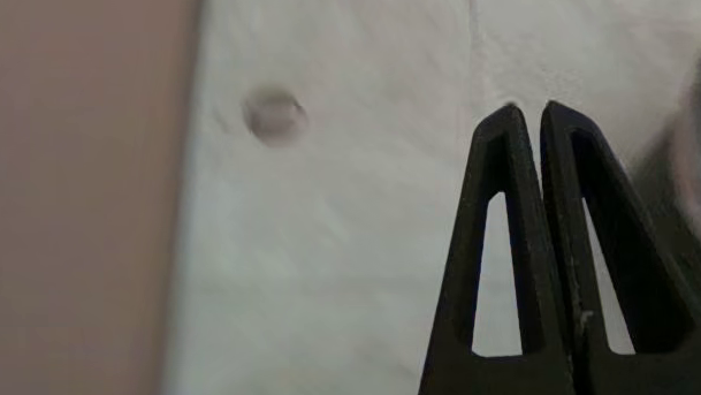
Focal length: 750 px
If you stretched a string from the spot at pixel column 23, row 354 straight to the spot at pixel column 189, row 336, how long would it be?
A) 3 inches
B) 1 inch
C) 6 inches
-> C) 6 inches
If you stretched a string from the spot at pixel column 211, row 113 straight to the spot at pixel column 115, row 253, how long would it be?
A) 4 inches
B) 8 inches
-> B) 8 inches
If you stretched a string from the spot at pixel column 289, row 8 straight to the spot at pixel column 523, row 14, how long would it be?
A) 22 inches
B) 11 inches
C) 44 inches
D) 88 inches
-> B) 11 inches
